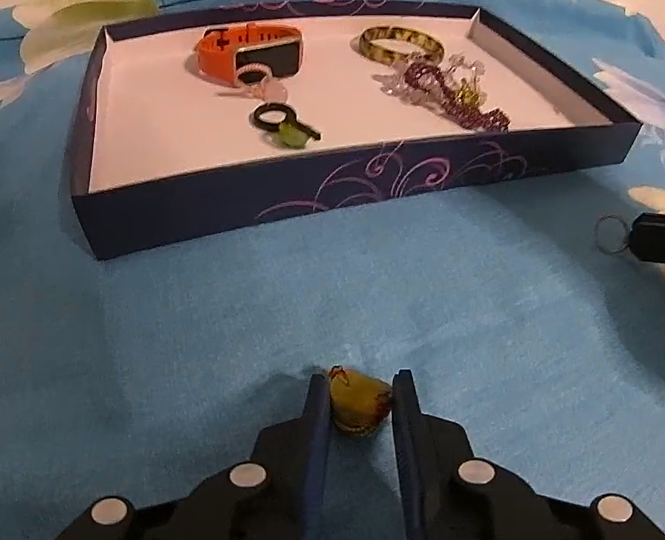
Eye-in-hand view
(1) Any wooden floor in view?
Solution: No.
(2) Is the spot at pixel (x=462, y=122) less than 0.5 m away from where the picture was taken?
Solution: Yes.
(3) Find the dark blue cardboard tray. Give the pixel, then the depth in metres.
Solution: (x=354, y=193), 0.182 m
